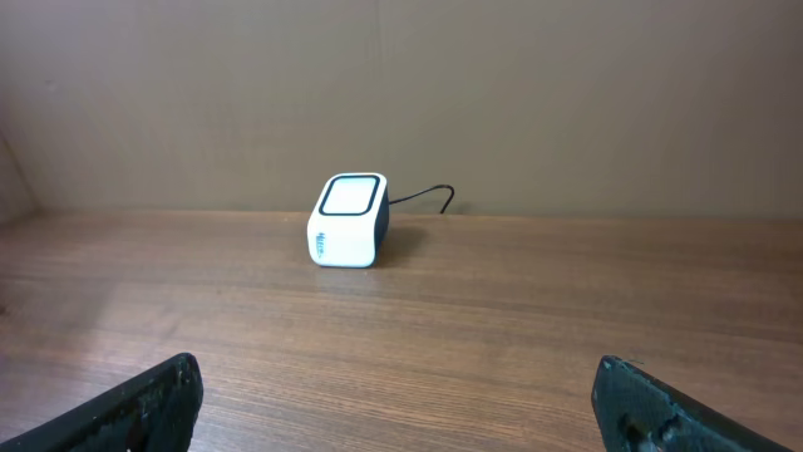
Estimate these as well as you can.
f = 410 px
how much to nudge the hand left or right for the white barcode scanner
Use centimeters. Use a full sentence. The TCP must translate sideways to align with the white barcode scanner, by 6.5 centimeters to the left.
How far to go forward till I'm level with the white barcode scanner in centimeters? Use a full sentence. The forward distance from the fingertips along the tool axis to the white barcode scanner is 38.5 centimeters.
